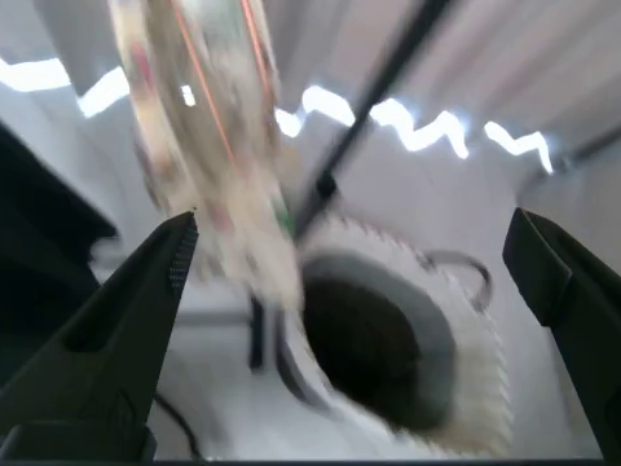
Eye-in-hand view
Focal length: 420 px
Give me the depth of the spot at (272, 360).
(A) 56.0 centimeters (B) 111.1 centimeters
(B)
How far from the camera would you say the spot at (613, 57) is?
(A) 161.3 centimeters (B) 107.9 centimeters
(B)
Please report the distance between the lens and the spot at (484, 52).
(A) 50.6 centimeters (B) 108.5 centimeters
(B)
